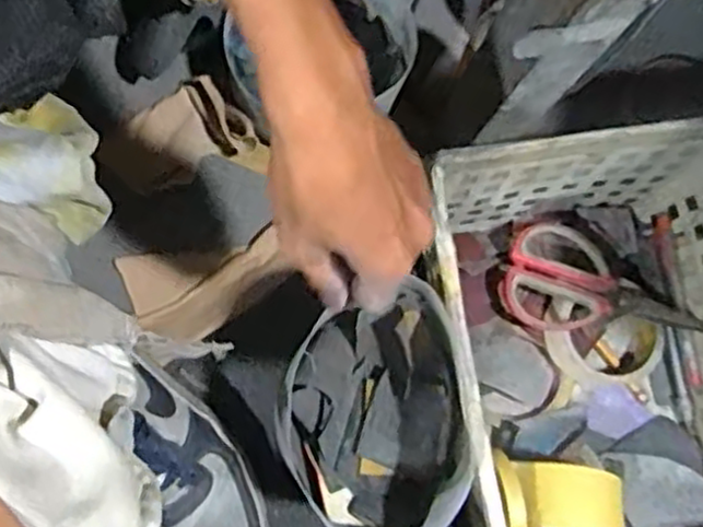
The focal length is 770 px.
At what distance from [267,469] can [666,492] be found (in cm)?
31.8

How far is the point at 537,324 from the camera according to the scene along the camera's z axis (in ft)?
2.130

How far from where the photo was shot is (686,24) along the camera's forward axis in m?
0.820

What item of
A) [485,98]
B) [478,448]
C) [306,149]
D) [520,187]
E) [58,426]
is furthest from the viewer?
[485,98]

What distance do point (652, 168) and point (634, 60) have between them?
0.633 feet

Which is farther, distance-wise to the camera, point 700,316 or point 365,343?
point 700,316

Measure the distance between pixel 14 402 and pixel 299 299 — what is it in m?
0.415

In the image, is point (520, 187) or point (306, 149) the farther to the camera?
point (520, 187)

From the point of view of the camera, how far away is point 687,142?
1.984ft

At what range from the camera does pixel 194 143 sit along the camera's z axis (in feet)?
2.333

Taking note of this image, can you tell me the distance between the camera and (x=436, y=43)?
772mm

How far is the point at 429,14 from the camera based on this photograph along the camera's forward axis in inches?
30.31

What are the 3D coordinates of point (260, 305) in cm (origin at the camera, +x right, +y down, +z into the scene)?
(-8.3, 3.8, 68.1)

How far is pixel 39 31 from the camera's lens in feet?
1.204

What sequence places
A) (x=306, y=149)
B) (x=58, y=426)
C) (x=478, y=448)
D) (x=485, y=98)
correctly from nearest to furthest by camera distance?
(x=58, y=426) → (x=306, y=149) → (x=478, y=448) → (x=485, y=98)

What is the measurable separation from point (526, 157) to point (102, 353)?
354 mm

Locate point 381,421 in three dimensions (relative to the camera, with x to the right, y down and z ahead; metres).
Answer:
(0.019, 0.117, 0.580)

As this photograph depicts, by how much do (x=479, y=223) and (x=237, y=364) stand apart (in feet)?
0.802

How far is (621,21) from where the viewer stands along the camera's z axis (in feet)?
1.576

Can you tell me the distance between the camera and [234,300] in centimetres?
68.1

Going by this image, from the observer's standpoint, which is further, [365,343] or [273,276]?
[273,276]

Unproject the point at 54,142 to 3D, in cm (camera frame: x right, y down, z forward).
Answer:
(-13.9, -5.6, 34.3)

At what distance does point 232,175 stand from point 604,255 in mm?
326
